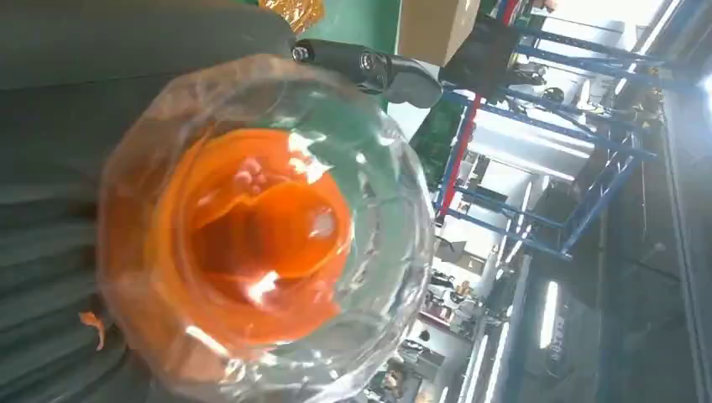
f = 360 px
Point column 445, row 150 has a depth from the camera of 267.7 cm.
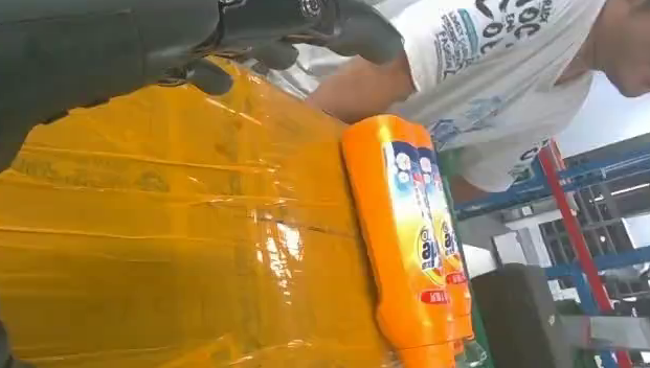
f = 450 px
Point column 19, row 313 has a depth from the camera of 19.0 cm.
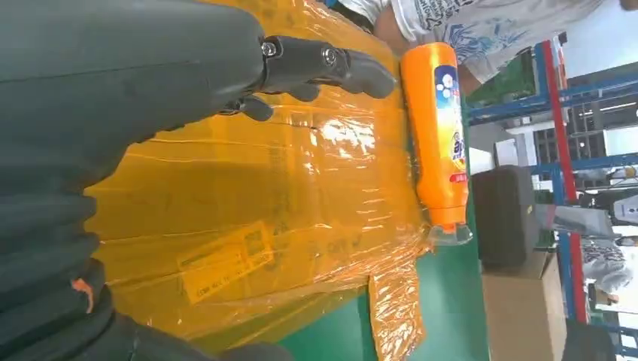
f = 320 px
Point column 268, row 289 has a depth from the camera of 25.9 cm.
